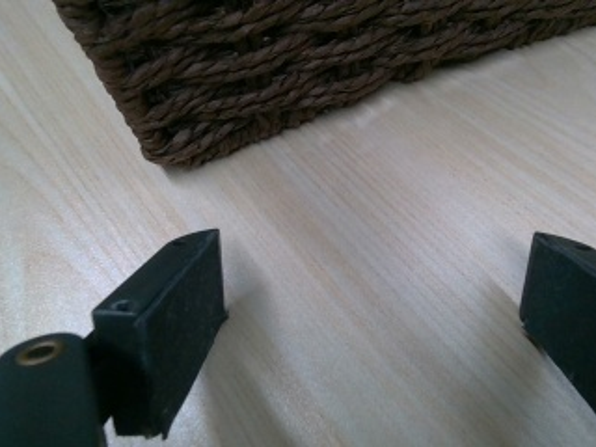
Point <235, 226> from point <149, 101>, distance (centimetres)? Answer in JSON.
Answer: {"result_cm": 4.0}
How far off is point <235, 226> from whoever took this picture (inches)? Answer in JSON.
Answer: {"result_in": 4.6}
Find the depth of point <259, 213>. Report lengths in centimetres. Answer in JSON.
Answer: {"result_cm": 11.9}
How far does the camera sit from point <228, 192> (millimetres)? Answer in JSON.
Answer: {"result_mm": 123}
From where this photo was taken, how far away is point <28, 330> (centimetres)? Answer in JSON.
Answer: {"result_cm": 10.6}
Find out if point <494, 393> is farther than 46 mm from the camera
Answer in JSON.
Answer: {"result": true}
